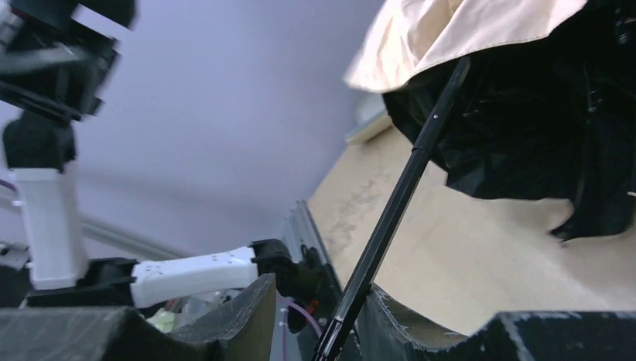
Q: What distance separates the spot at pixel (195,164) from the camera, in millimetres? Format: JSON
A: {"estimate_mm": 790}
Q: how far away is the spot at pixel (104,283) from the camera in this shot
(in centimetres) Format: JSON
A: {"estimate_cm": 51.0}
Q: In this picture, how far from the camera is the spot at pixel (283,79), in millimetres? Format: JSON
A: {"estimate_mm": 752}
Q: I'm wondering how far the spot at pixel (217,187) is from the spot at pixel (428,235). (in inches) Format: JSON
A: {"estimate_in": 21.0}
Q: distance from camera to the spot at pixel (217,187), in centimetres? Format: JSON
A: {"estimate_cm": 83.0}
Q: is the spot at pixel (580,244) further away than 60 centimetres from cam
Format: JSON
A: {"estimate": false}
